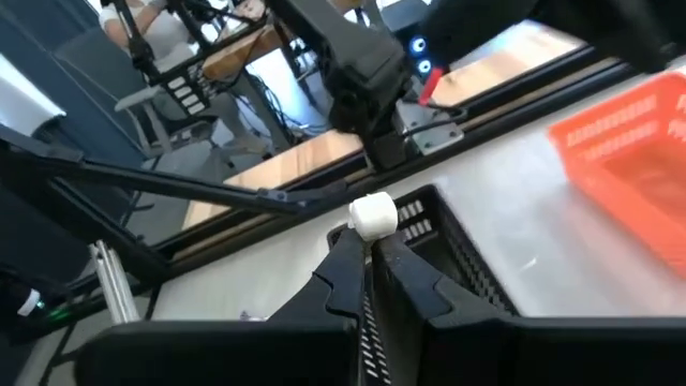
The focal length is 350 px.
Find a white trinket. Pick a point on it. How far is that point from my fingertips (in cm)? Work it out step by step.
Where the fingertips would meet: pixel (375, 252), depth ≈ 10.9 cm
White trinket: pixel (373, 214), depth ≈ 10.1 cm
Ahead = object depth - fingertip depth = 10.1 - 10.9 = -0.8 cm
Right of the fingertips ≈ -0.1 cm
Down from the fingertips ≈ -1.2 cm
Straight-line distance = √(ahead² + right² + down²) = √((-0.8)² + (-0.1)² + (-1.2)²) = 1.4 cm
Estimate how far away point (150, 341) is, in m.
0.03
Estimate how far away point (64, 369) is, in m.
0.46
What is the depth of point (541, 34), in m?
0.53
